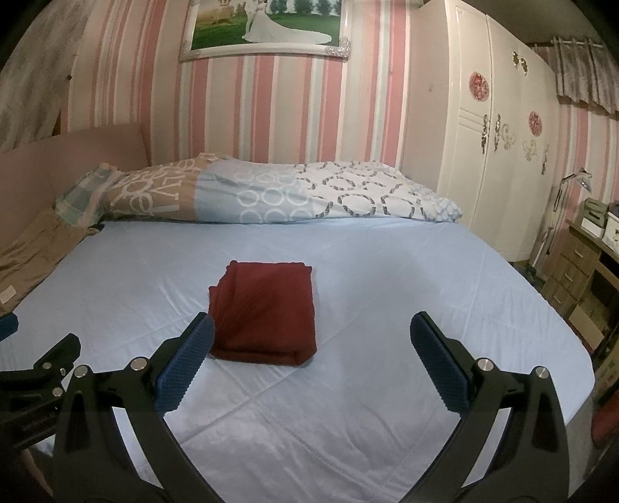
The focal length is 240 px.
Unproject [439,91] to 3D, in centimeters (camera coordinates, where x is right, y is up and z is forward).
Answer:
(84.4, 101.6, 114.1)

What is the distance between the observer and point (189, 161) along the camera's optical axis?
1.455 meters

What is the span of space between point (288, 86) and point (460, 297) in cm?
173.3

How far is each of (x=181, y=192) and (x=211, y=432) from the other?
90.8 cm

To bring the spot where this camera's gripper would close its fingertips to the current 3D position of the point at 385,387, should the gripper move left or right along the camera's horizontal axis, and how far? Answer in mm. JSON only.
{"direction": "right", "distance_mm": 126}

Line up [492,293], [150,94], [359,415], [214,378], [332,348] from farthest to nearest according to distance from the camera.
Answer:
[150,94] → [492,293] → [332,348] → [214,378] → [359,415]

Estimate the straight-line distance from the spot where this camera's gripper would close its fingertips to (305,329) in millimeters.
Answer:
295

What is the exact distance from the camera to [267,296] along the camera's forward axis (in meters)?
0.451

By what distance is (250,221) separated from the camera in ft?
3.039

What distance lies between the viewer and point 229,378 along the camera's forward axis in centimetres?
33.9

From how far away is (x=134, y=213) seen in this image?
2.910 ft

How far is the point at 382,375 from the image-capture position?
361 mm

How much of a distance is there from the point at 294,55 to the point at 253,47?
31.2 cm

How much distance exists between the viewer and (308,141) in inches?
67.27

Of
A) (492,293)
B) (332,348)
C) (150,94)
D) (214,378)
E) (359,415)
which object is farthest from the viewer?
(150,94)

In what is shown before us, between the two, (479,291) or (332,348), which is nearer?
(332,348)

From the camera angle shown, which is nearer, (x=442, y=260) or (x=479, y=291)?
(x=479, y=291)

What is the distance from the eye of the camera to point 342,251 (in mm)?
763

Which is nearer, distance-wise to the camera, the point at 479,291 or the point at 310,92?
the point at 479,291

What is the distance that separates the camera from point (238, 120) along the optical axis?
157.9 centimetres

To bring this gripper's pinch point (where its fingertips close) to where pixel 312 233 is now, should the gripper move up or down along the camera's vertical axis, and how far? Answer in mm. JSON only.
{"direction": "up", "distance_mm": 86}

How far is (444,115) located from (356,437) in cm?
160.6

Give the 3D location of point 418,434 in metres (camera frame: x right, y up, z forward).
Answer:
(0.163, -0.280, 0.247)

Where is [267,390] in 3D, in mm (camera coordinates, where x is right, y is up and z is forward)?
(-67, -228, 328)

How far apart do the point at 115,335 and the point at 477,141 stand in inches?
77.00

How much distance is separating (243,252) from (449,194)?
1.338 meters

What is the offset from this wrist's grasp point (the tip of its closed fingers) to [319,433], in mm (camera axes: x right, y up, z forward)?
(13, -228, 136)
